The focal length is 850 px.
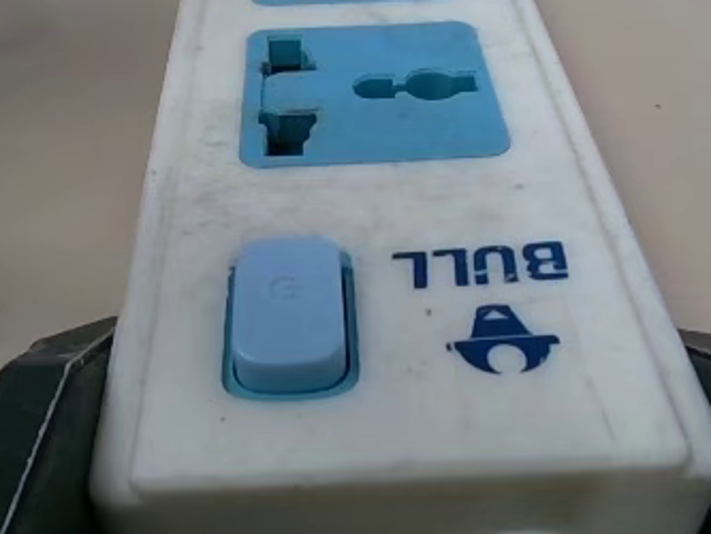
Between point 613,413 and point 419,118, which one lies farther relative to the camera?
point 419,118

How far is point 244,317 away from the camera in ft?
0.246

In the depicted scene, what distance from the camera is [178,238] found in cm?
8.7

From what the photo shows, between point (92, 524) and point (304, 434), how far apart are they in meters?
0.019

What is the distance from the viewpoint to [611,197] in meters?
0.093

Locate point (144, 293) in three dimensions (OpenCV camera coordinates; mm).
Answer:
(-21, 3, 82)

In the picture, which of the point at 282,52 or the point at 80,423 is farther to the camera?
the point at 282,52

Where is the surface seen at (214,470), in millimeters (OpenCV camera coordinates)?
(-11, 17, 68)

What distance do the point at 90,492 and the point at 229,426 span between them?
13 mm

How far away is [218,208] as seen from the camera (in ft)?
0.297

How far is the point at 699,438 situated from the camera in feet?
0.233

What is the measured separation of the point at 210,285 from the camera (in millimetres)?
82

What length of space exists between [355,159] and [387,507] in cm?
4.1

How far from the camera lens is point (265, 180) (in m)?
0.093

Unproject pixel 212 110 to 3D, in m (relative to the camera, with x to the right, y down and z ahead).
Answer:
(-0.018, -0.020, 0.106)

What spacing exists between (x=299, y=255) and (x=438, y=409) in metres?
0.020

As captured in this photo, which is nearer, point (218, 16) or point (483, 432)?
point (483, 432)

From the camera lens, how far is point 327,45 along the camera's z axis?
0.116 meters

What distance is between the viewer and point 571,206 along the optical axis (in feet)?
0.299

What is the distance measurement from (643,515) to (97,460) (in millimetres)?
47
